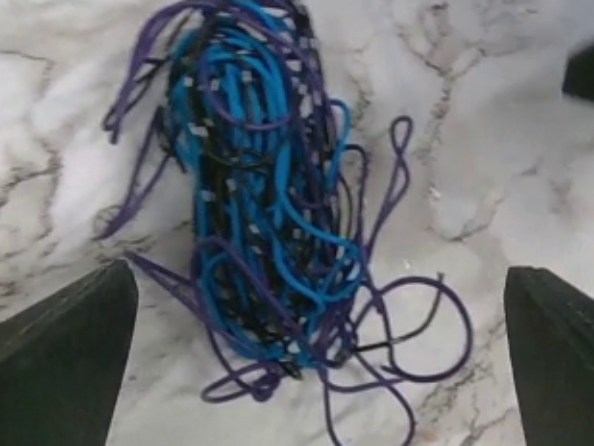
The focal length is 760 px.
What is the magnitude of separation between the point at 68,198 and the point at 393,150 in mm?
109

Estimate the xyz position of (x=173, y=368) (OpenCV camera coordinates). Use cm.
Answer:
(-3.7, 4.3, 23.1)

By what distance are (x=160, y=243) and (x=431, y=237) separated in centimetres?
9.6

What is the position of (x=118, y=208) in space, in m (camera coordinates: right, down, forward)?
(-0.052, -0.004, 0.226)

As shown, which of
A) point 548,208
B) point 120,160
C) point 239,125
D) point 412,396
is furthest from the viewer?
point 548,208

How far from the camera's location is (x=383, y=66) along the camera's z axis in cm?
26.2

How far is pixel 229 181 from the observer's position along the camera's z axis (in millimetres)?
211

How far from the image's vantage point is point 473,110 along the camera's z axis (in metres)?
0.28

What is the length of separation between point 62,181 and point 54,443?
12.1 centimetres

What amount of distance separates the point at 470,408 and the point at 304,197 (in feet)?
0.36

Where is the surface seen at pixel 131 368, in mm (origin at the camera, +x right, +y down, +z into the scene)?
(-48, 42, 226)

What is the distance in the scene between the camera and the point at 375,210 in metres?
0.26

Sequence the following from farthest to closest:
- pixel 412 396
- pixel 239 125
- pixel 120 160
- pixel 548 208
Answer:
1. pixel 548 208
2. pixel 412 396
3. pixel 120 160
4. pixel 239 125

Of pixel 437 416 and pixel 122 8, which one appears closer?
pixel 122 8

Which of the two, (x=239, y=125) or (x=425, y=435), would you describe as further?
(x=425, y=435)

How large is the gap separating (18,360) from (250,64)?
0.13 m

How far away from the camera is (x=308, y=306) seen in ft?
0.71

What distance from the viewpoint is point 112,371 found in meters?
0.14

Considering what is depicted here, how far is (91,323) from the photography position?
127mm

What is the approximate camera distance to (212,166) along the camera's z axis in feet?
0.69

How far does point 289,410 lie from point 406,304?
2.14 inches

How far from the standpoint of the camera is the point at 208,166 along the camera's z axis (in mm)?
211
